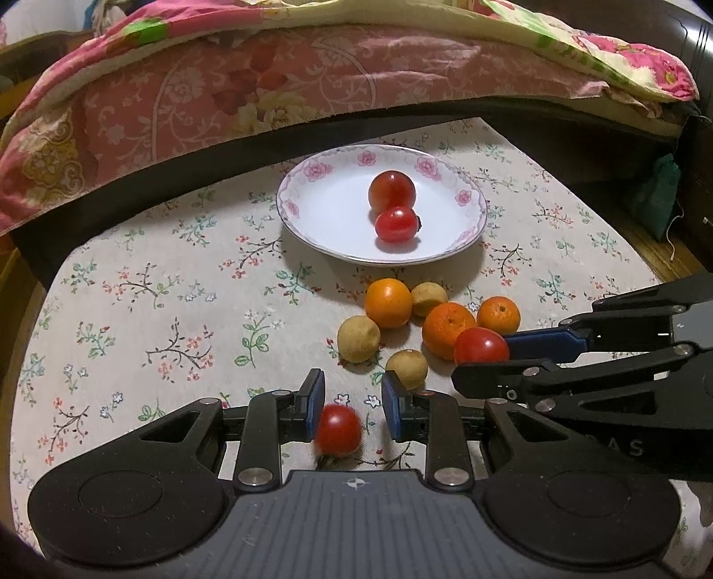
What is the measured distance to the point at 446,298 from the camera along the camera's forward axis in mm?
226

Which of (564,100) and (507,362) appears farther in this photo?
(564,100)

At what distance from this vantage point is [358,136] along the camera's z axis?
36.1cm

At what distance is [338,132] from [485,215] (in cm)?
20.0

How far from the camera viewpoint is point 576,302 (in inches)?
9.72

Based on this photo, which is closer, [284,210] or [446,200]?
[284,210]

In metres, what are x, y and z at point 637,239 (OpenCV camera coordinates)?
(0.947, -0.212, 0.813)

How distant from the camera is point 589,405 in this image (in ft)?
0.263

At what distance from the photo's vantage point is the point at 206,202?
320 mm

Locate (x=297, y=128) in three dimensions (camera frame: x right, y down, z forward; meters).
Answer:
(-0.066, -0.192, 0.328)

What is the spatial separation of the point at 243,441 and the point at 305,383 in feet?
0.197

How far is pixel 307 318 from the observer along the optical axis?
0.768ft

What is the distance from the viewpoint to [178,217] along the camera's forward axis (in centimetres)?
30.5

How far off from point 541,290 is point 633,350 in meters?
0.143

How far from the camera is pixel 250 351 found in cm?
21.3

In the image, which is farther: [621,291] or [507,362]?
[621,291]

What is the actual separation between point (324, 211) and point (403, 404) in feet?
0.737
